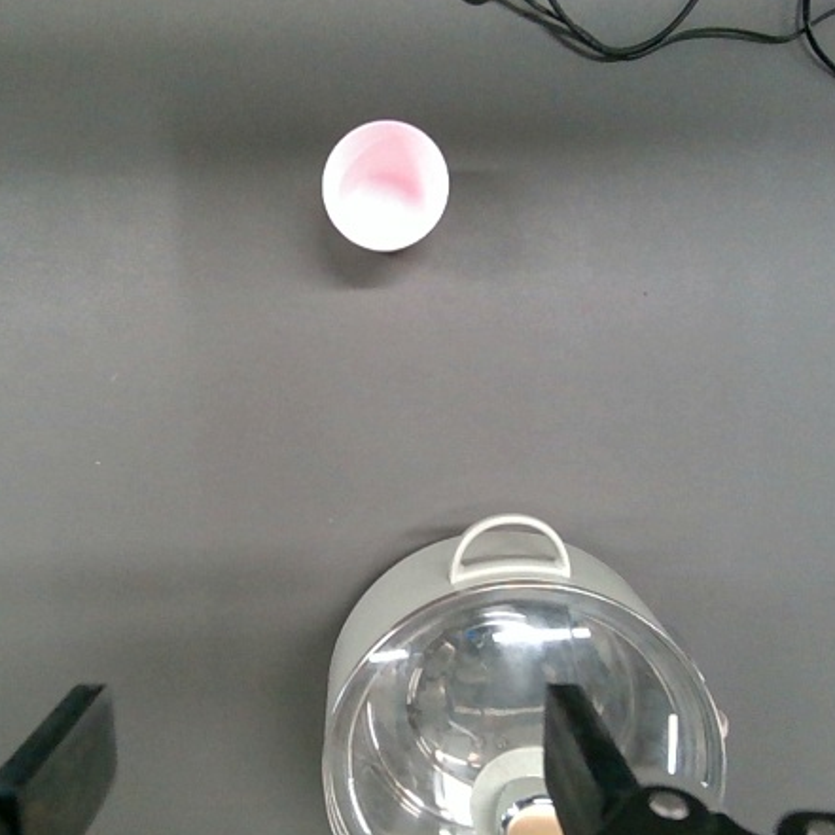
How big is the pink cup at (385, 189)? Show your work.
Actual span ≈ 7.6 cm
Endpoints: (385, 120), (385, 250)
Span in pixels = 250 − 120 = 130 px
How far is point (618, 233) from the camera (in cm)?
52.8
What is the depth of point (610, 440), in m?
0.55
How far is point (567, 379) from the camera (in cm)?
54.1
